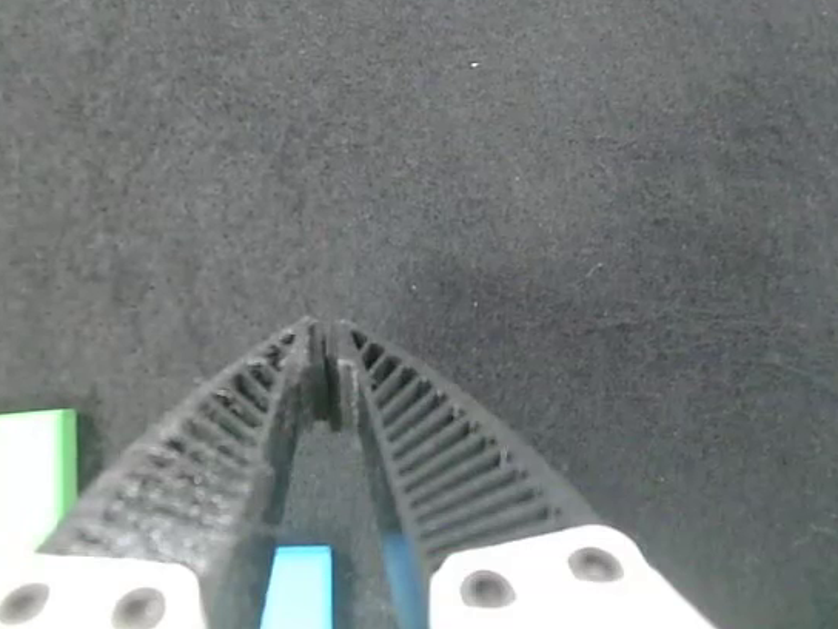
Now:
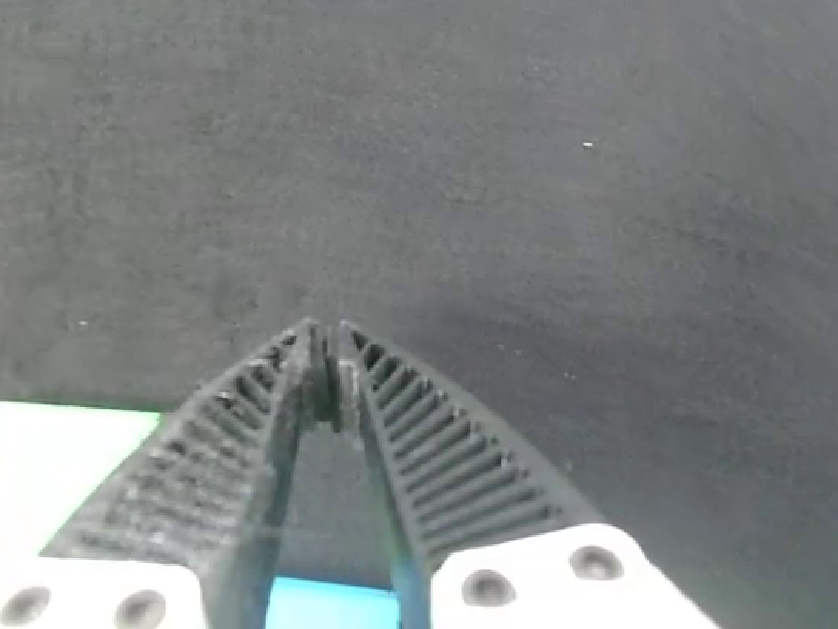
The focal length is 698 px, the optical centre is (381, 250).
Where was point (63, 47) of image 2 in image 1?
out of view
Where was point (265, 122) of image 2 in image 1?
[146, 98]
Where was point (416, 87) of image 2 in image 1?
[300, 36]
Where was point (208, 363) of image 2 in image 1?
[116, 354]
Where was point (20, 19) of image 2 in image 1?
out of view
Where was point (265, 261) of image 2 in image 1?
[163, 242]
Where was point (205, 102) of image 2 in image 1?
[81, 87]
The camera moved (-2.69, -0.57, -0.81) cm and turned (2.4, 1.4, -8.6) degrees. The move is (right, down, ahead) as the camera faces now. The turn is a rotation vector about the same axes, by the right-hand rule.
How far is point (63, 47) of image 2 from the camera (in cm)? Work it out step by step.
Same point in image 1: out of view, so can't triangulate
Depth ≈ 18.6 cm
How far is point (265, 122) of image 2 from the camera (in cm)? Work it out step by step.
Same point in image 1: (146, 98)
Lens distortion: small
With the camera's turn undone = (146, 98) rotated by (-2.4, -1.4, 8.6) degrees = (152, 93)
Parallax in x = 152 − 265 = -113 px
Pixels from centre = 152 − 381 = -229 px
Depth = (focal length × move right − pixels from centre × move ahead) ÷ parallax = (698 × (-2.69) − (-229) × (-0.81)) ÷ (-113) = (-1877.62 − 185.49) ÷ (-113) = -2063.11 ÷ (-113) = 18.3 cm
